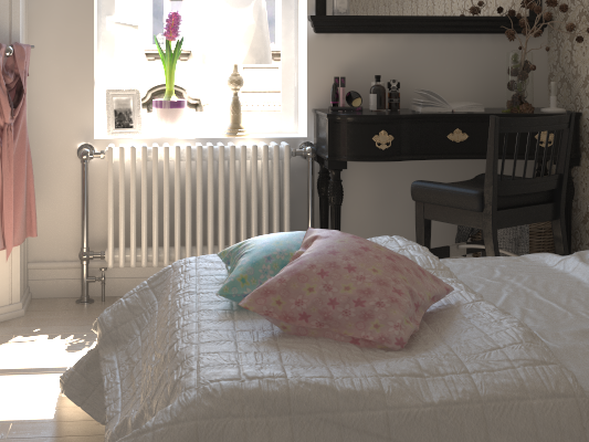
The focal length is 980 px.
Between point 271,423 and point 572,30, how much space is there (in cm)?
284

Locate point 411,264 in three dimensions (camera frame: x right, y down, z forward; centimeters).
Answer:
(25, 9, 217)

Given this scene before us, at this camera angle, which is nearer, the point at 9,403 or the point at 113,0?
the point at 9,403

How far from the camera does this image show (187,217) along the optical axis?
4.23 meters

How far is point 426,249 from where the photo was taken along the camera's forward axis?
274cm

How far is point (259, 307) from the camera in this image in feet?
6.78

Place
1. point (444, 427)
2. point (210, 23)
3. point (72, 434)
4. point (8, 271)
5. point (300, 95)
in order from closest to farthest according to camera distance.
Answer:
point (444, 427), point (72, 434), point (8, 271), point (210, 23), point (300, 95)

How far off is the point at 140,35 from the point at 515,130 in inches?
73.4

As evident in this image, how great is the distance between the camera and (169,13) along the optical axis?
4.32m

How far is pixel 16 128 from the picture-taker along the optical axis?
3890 mm

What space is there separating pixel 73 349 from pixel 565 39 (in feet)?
8.11

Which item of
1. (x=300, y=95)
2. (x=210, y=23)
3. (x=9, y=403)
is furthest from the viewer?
(x=300, y=95)

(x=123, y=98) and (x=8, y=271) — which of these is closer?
(x=8, y=271)

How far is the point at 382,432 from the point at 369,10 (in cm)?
293

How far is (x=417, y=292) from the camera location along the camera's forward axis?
83.1 inches

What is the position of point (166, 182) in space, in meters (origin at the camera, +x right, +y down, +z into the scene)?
(-0.55, -0.16, 4.18)

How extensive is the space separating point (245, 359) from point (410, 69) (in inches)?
109

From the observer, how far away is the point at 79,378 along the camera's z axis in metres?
2.79

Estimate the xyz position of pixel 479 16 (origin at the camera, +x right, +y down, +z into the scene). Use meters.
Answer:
(0.84, -0.92, 4.37)

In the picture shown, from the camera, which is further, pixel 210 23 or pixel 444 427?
pixel 210 23

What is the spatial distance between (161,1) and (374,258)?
2.70 meters

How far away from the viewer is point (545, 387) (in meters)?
1.78

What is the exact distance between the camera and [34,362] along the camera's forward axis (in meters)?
3.48
